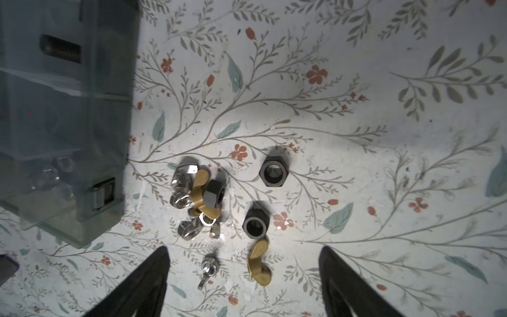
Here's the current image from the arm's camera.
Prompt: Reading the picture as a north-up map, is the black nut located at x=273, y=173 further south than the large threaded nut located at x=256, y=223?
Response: no

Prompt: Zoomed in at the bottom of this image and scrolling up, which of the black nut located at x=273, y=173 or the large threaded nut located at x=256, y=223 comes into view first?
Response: the large threaded nut

